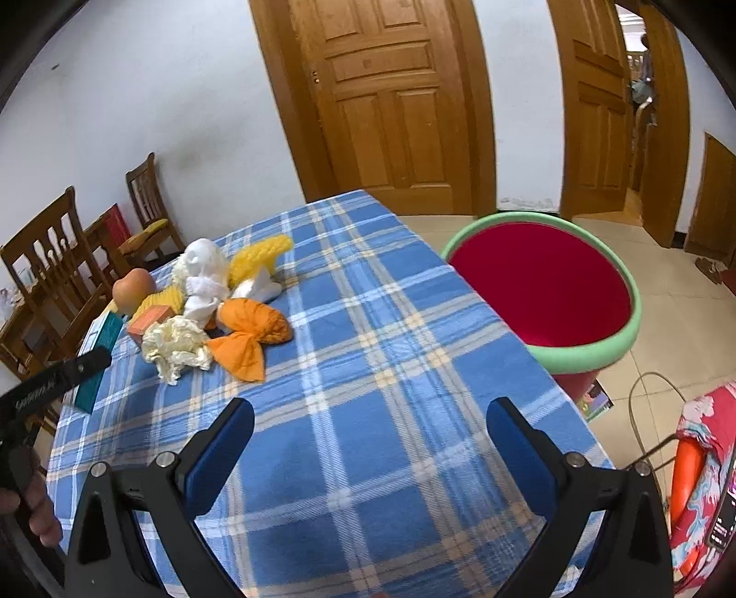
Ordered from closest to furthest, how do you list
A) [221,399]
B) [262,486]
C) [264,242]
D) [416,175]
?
[262,486], [221,399], [264,242], [416,175]

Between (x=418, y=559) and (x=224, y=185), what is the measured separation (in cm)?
177.4

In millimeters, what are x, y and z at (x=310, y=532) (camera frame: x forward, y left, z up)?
(114, 30, -110)

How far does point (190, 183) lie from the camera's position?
1350mm

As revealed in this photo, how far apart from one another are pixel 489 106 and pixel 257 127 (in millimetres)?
1101

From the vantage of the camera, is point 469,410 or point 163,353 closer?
point 469,410

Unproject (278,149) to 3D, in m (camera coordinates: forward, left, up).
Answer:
(1.188, 0.456, 0.860)

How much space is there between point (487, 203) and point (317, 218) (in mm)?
1116

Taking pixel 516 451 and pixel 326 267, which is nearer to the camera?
pixel 516 451

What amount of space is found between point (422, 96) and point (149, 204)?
178.7cm

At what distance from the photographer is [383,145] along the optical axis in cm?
130.9

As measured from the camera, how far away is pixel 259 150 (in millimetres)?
1199

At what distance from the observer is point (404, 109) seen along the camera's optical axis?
3.729ft

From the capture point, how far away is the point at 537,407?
14.0cm

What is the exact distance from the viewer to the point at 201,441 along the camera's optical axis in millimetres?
73

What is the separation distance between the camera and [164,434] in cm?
17.0

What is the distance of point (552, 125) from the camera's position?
83.6 centimetres
